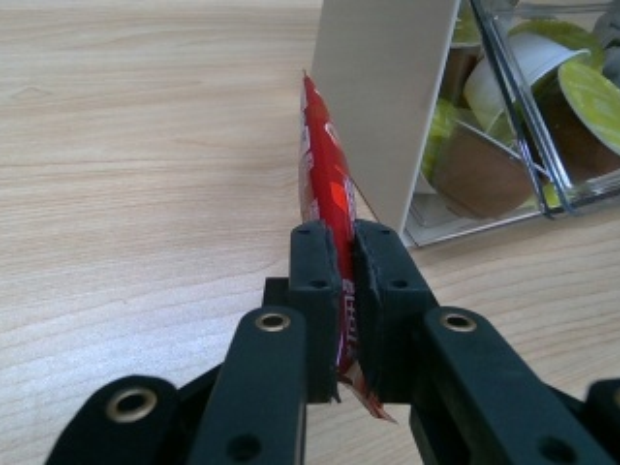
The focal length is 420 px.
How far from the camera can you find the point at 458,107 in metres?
0.22

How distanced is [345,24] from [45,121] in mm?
176

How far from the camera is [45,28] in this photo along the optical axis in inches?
11.31

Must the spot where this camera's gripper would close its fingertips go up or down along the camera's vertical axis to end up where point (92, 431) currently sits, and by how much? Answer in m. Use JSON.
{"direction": "down", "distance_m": 0.019}

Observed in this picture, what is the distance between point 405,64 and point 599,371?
16.7cm

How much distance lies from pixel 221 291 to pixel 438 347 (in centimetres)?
13.9

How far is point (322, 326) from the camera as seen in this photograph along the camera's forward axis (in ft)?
0.25

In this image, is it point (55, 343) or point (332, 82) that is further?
point (332, 82)

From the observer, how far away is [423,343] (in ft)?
0.23

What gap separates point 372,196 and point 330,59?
0.08m

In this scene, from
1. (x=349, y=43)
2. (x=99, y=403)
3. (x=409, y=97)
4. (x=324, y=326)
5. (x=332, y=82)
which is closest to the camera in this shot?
(x=99, y=403)

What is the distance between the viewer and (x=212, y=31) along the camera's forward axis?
0.32 meters

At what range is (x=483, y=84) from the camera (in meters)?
0.20

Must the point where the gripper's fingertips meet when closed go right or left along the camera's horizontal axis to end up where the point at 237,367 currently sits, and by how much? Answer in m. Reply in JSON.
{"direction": "left", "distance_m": 0.017}

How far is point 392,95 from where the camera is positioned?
0.19m

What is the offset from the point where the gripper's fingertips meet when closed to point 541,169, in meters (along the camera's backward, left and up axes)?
(-0.025, -0.068, 0.027)

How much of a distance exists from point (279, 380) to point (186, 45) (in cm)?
30.7

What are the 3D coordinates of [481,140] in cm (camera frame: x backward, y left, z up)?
(-17.1, -6.9, 3.7)

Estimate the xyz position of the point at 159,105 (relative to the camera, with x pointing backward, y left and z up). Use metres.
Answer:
(-0.259, 0.094, 0.079)

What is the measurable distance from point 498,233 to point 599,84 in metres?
0.09

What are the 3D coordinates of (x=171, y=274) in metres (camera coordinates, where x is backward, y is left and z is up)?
(-0.190, 0.063, -0.019)

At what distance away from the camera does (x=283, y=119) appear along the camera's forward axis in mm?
272

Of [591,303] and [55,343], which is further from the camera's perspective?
[591,303]

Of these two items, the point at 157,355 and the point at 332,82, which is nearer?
the point at 157,355

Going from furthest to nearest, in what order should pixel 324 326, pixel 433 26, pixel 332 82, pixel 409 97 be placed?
pixel 332 82, pixel 409 97, pixel 433 26, pixel 324 326

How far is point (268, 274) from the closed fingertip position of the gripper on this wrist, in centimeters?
9.2

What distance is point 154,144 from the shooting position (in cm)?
23.8
